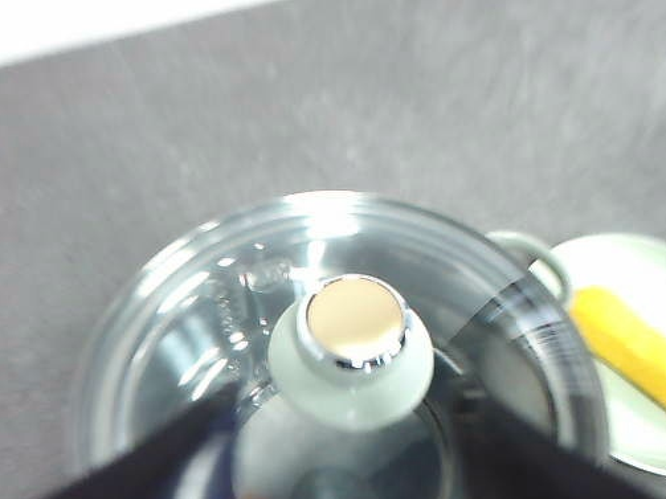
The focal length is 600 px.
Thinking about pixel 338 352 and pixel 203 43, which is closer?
pixel 338 352

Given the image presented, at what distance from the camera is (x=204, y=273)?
13.13 inches

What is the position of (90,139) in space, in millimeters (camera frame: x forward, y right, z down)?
(589, -232, -105)

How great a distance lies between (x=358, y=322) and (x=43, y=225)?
383 millimetres

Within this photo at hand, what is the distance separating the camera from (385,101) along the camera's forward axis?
2.102 ft

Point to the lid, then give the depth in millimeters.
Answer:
[179, 327], 323 millimeters

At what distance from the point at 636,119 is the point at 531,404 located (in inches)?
17.67

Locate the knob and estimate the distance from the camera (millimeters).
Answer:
(355, 347), 231 millimeters

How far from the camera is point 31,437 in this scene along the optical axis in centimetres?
40.0

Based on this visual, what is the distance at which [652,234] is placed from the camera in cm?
53.4

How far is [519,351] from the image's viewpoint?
0.320m

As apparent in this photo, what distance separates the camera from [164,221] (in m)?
0.525

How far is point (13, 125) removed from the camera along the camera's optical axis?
0.598 metres

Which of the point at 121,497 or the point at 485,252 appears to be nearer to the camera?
the point at 121,497

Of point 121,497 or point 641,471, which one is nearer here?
point 121,497

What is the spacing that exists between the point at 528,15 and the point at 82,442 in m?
0.713

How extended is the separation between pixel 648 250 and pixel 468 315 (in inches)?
10.06

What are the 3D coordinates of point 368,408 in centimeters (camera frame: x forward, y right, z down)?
(24.2, 1.5, 6.5)

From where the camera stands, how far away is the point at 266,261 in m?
0.351
